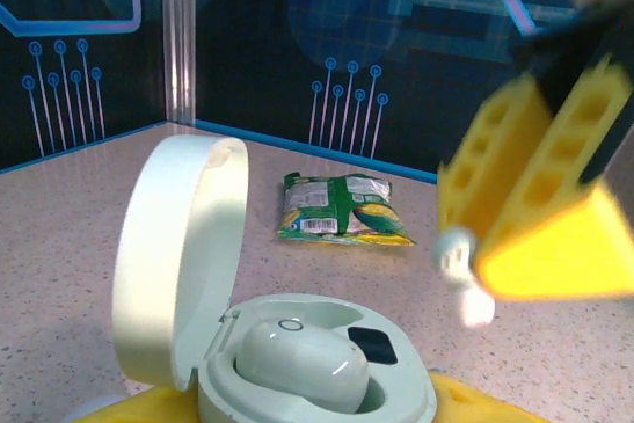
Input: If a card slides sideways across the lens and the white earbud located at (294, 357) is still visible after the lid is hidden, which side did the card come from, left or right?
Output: left
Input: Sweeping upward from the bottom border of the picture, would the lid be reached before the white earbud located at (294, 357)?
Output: no
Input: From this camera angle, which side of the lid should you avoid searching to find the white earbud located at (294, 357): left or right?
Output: left
